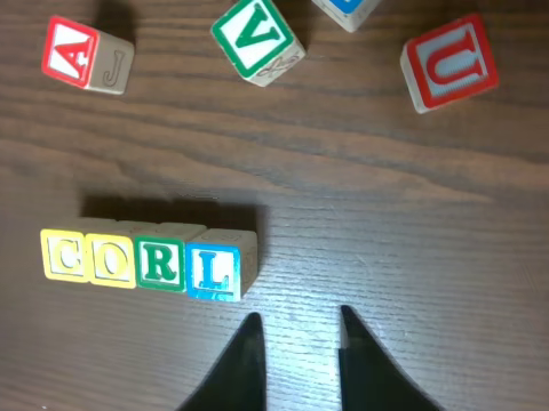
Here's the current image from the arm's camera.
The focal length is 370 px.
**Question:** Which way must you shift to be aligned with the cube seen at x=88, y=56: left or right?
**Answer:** Left

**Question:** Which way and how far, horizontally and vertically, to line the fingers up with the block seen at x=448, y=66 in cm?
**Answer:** 6.4 centimeters to the right, 6.0 centimeters up

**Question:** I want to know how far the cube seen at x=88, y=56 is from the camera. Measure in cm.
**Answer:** 18.3 centimeters

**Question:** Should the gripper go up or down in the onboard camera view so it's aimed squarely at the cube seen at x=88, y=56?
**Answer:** Up

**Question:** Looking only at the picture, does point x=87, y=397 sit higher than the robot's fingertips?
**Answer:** No

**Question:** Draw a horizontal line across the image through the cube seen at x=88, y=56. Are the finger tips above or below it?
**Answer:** Below

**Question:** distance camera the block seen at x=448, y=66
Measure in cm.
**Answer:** 15.0 centimeters

